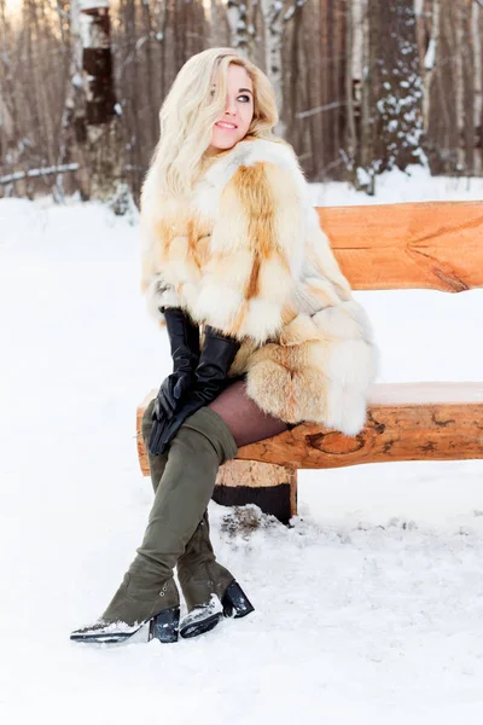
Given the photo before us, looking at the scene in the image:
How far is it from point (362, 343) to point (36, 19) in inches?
599

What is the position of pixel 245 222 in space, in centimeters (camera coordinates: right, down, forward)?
(1, -42, 278)

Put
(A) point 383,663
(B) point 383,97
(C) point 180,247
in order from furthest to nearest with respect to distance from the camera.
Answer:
(B) point 383,97 → (C) point 180,247 → (A) point 383,663

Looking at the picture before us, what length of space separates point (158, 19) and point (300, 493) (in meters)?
13.4

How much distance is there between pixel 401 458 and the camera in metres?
3.09

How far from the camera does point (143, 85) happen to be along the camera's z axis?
1602 centimetres

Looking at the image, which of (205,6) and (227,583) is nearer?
(227,583)

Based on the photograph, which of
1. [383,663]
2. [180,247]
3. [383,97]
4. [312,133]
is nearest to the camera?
[383,663]

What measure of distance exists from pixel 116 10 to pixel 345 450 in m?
13.6

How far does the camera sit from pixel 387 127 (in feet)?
33.2

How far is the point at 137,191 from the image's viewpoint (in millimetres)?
11766

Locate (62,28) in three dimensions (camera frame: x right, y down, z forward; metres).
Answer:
(-2.94, -5.47, 15.22)

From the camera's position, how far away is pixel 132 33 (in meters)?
14.2

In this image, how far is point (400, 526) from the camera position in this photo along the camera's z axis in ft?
11.4

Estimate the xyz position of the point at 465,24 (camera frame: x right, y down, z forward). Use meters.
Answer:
(3.70, -5.58, 15.37)

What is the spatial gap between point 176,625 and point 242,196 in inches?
49.8

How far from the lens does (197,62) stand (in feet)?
9.60

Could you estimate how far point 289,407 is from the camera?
2.78m

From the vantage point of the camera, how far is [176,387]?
2717 millimetres

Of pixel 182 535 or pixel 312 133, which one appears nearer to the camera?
pixel 182 535

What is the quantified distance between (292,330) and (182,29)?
48.2 feet

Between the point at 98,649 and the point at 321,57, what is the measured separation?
16622mm

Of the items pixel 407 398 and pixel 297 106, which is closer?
pixel 407 398
